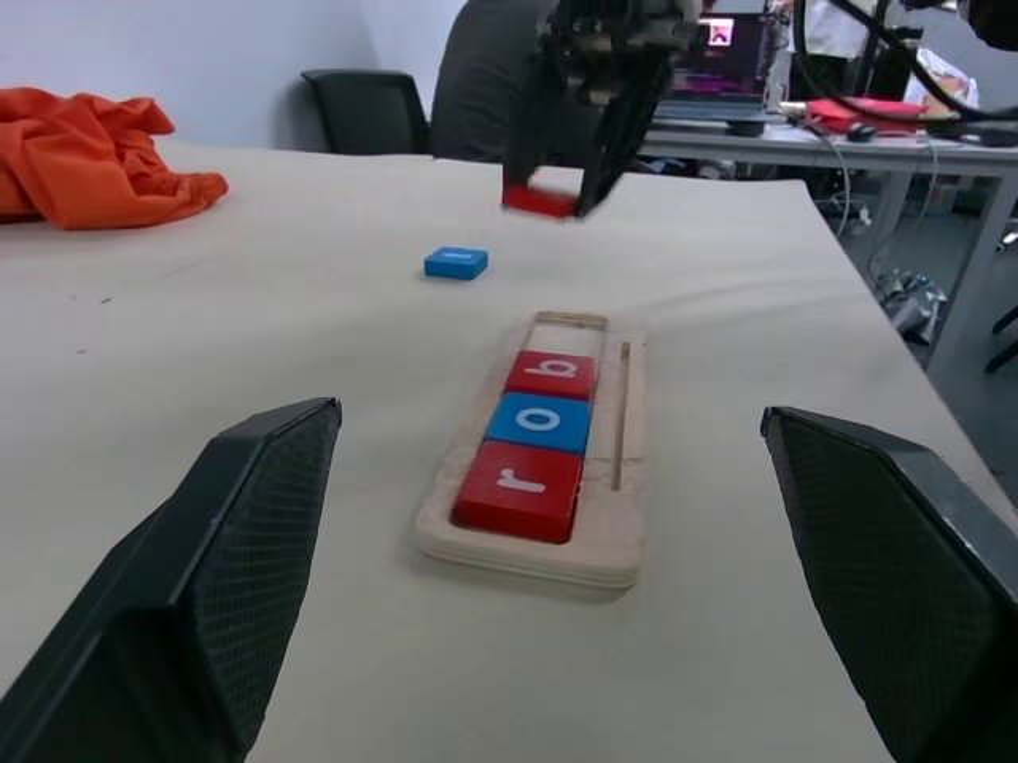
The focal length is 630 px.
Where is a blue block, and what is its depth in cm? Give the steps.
Position in the image: (457, 264)
Edges: (425, 260), (487, 266)
Span in pixels = sqrt((487 - 425)^2 + (266 - 260)^2) = 62 px
Actual span ≈ 3.4 cm
Depth = focal length * actual span / span in pixels = 630 * 3.4 / 62 = 34.5 cm
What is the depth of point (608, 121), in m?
0.27
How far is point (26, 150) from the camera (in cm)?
39.7
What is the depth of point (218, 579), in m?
0.06
